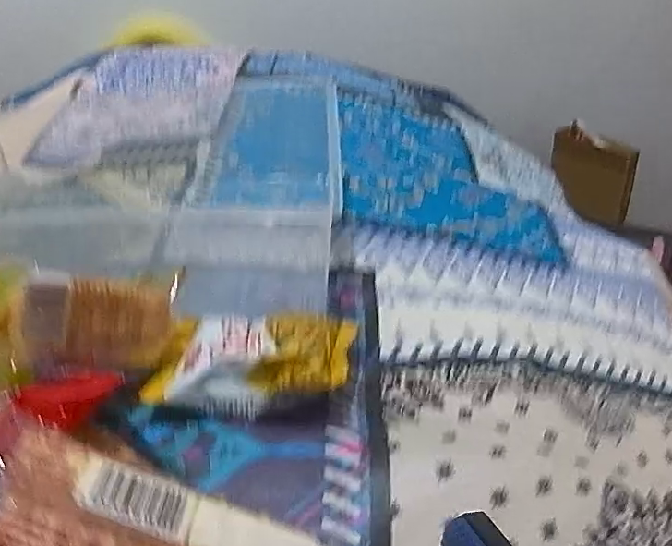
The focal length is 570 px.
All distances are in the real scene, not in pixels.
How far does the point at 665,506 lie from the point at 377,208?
0.826ft

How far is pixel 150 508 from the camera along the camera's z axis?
135mm

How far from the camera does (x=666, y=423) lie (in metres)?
0.255

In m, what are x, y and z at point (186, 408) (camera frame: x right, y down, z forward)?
(-0.061, 0.056, 0.226)

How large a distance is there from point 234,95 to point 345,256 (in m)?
0.268

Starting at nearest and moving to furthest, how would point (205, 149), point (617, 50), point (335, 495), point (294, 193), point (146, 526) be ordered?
point (146, 526)
point (335, 495)
point (294, 193)
point (205, 149)
point (617, 50)

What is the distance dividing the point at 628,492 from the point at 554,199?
15.74 inches

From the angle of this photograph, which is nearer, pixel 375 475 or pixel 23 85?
pixel 375 475

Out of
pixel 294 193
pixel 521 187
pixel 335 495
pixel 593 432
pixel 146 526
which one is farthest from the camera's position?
pixel 521 187

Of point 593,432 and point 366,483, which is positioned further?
point 593,432

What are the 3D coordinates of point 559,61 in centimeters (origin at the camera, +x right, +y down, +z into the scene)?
(61.3, -56.4, 136.4)

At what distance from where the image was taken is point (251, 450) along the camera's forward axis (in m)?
0.208

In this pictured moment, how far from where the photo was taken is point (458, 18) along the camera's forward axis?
51.70 inches

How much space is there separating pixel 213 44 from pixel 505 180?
1053mm

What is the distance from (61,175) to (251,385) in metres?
0.298

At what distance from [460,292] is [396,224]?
0.232 feet

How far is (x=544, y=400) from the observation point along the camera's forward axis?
24.5cm

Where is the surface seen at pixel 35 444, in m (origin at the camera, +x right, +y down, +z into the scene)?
(-0.080, 0.045, 0.133)

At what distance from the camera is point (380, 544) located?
174 millimetres

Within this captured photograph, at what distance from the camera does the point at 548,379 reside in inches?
10.30

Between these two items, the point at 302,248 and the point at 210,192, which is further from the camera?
the point at 210,192

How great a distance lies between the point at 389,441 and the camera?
0.690ft

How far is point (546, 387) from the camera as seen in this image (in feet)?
0.837
